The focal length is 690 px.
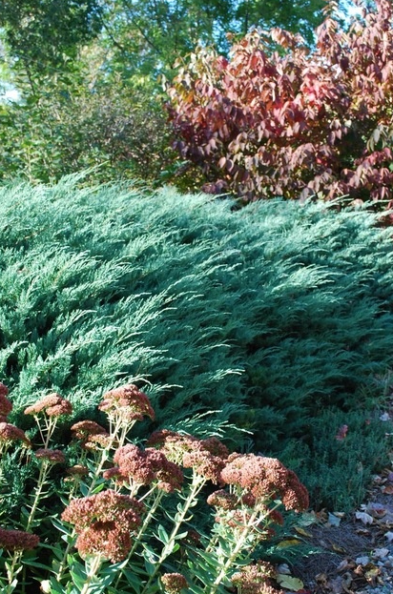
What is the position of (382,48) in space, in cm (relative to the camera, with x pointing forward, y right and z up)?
(784, 212, 285)

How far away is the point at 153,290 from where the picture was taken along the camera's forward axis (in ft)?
13.5

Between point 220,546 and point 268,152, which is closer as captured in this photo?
point 220,546

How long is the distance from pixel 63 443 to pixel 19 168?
18.1 ft

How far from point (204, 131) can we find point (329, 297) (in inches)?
159

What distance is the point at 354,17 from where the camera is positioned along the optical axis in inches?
331

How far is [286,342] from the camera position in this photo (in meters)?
4.74

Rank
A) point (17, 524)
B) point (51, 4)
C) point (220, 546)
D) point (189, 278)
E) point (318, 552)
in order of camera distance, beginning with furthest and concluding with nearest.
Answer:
point (51, 4) > point (189, 278) > point (318, 552) > point (17, 524) > point (220, 546)

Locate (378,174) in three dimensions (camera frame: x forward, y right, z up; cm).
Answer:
(777, 206, 139)

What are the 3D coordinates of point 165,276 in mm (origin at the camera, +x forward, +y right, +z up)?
(4266, -193, 130)

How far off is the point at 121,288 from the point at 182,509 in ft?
5.97

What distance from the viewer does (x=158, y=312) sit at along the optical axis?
11.7 feet

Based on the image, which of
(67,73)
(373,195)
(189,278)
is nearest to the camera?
(189,278)

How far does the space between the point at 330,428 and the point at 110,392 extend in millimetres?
2594

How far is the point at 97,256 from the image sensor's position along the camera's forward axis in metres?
4.13

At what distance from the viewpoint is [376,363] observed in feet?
17.6

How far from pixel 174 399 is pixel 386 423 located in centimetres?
197

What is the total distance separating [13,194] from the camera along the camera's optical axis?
451 centimetres

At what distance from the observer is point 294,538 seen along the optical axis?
336 cm

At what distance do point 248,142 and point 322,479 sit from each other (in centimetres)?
526

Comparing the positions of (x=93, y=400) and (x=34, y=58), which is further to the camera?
(x=34, y=58)

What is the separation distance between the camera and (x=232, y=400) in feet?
13.0

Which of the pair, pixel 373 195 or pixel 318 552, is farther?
pixel 373 195
